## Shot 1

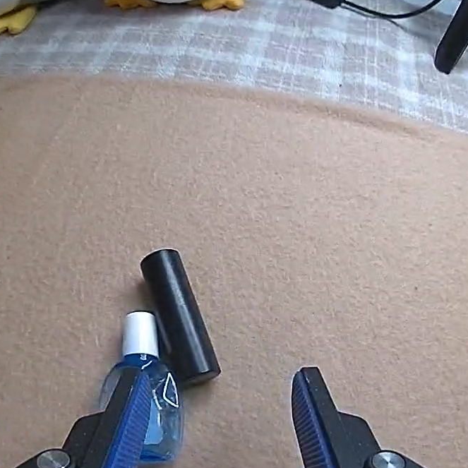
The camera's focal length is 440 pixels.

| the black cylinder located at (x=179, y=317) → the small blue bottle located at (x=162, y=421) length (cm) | 3.9 |
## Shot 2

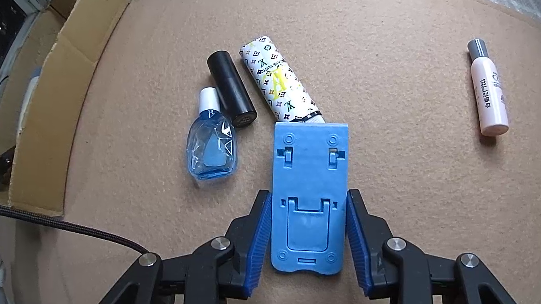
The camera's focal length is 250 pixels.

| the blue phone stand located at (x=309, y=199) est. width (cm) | 3.6 |
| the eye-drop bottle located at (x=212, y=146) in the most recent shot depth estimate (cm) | 13.2 |
